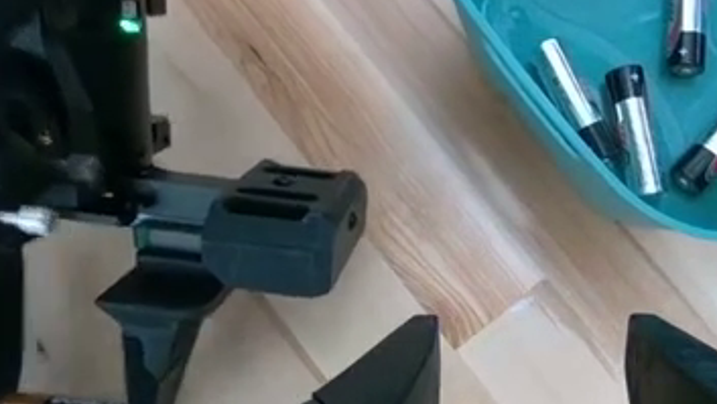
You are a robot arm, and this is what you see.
Give the depth of the spot at [108, 380] relative to the camera. Answer in a sentence.
The spot at [108, 380] sits about 259 millimeters away.
Distance of the spot at [39, 27] from the lens? Tell me briefly.
About 169 millimeters.
The spot at [630, 78] and the spot at [313, 234]: distance? Tell me briefly.
Looks like 137 millimeters.
I need to know: is the spot at [210, 33] over 200 millimeters from the camera?
yes
Estimate the camera's range to the spot at [313, 234]. Tell me briefly.
Roughly 177 millimeters from the viewpoint.
closer to camera: the spot at [202, 15] or the spot at [630, 78]? Answer in a sentence.
The spot at [630, 78] is in front.
How far is the spot at [108, 380] to the spot at [202, 15]? Tell me briefly.
Roughly 146 millimeters.
